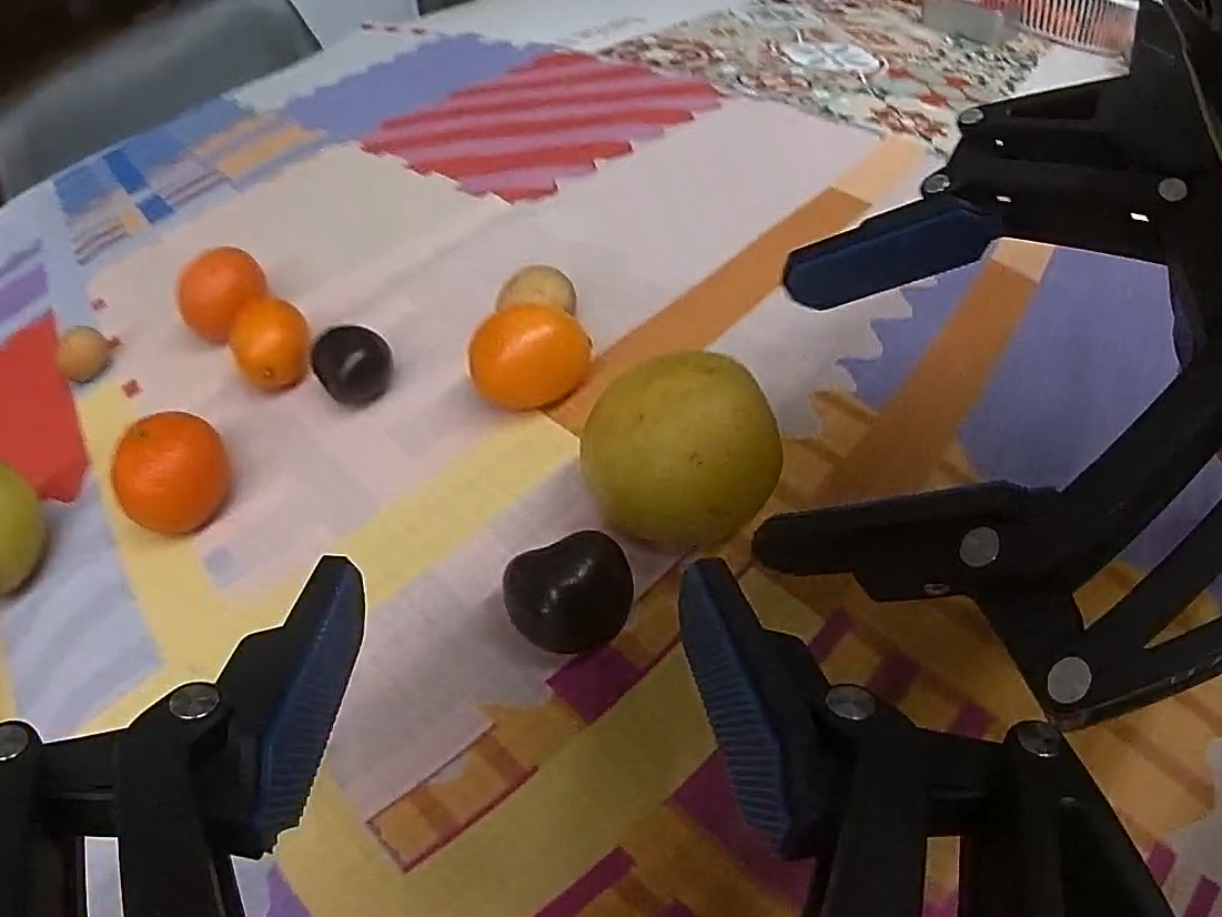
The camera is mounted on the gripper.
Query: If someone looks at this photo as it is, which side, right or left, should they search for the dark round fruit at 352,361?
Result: left
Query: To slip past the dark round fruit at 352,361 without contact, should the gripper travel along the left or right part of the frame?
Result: right
